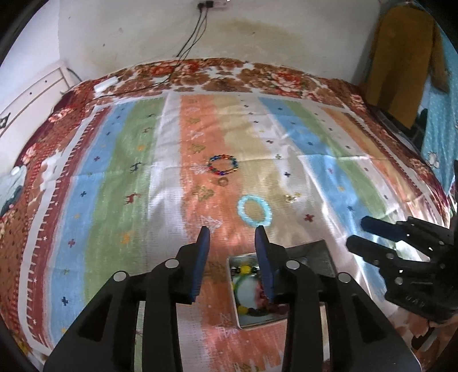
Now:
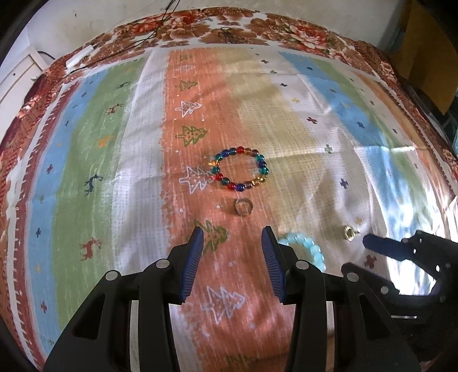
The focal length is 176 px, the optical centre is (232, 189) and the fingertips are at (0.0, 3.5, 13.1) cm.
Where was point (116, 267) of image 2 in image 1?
[148, 205]
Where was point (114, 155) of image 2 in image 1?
[150, 154]
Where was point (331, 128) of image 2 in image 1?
[283, 145]
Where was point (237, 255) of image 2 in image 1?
[219, 202]
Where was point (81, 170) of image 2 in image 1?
[127, 160]
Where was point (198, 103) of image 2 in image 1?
[201, 132]
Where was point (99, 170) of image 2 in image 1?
[141, 160]
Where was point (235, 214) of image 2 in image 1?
[218, 184]
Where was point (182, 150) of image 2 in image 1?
[191, 155]
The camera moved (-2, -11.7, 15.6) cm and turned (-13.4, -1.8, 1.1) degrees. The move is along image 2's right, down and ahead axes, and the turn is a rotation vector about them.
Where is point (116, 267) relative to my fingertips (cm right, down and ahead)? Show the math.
Match in image 1: (148, 205)
Lens distortion: too large to triangulate
Estimated depth ≈ 14.2 cm
Right of the camera ≈ -12.1 cm
Down from the camera ≈ 8.2 cm
From the fingertips = (right, down, depth) − fingertips = (-12.1, 8.2, 14.2) − (0.0, 3.5, 13.1) = (-12.1, 4.7, 1.1) cm
Is that point where the fingertips would close? no
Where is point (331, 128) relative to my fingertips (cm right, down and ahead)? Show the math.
Match in image 1: (283, 145)
Lens distortion: too large to triangulate
Estimated depth ≈ 25.6 cm
Right of the camera ≈ 17.1 cm
Down from the camera ≈ -10.5 cm
From the fingertips = (right, down, depth) − fingertips = (17.1, -10.5, 25.6) − (0.0, 3.5, 13.1) = (17.1, -14.0, 12.5) cm
Is that point where the fingertips would close? no
